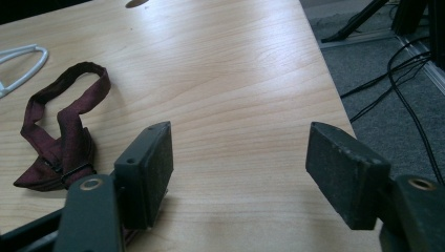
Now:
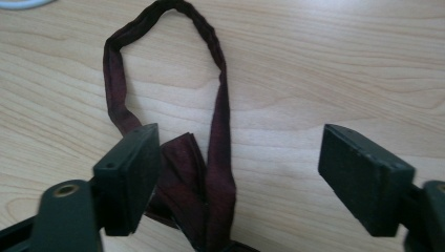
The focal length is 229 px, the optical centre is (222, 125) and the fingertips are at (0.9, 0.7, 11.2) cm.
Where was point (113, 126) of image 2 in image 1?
[28, 145]
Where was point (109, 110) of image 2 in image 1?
[21, 130]
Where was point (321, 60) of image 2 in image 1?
[180, 63]
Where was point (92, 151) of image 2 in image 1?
[7, 170]
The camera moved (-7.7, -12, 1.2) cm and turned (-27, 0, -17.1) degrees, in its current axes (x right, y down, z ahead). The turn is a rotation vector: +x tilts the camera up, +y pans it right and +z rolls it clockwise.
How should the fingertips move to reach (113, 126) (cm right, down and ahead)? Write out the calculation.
Same point in image 1: (28, 145)
Lens distortion: small
With the camera's turn undone = (28, 145) rotated by (27, 0, 17.1) degrees = (21, -36)
Parallax in y = -36 - 126 = -162 px
Pixels from centre = -36 - 125 = -161 px
Depth = (focal length · move down - pixels from centre · move ahead) / parallax = (229 · (-12) - (-161) · 1.2) / (-162) = (-2748 - (-193.2)) / (-162) = -2554.8 / (-162) = 15.8 cm
Right of the camera = (x - centre x) · depth / focal length = (113 - 222) · 15.8 / 229 = -7.5 cm
Down from the camera = (y - centre y) · depth / focal length = (126 - 125) · 15.8 / 229 = 0.1 cm
Offset = (right, down, depth) - fingertips = (-7.5, 0.1, 15.8) - (0.9, 0.7, 11.2) = (-8.4, -0.6, 4.6) cm
Would the fingertips close on that exact spot? no
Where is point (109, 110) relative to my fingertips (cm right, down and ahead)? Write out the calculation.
Same point in image 1: (21, 130)
Lens distortion: small
With the camera's turn undone = (21, 130) rotated by (27, 0, 17.1) degrees = (10, -59)
Parallax in y = -59 - 110 = -169 px
Pixels from centre = -59 - 125 = -184 px
Depth = (focal length · move down - pixels from centre · move ahead) / parallax = (229 · (-12) - (-184) · 1.2) / (-169) = (-2748 - (-220.8)) / (-169) = -2527.2 / (-169) = 15.0 cm
Right of the camera = (x - centre x) · depth / focal length = (109 - 222) · 15.0 / 229 = -7.4 cm
Down from the camera = (y - centre y) · depth / focal length = (110 - 125) · 15.0 / 229 = -1.0 cm
Offset = (right, down, depth) - fingertips = (-7.4, -1.0, 15.0) - (0.9, 0.7, 11.2) = (-8.3, -1.7, 3.8) cm
Would the fingertips close on that exact spot? no
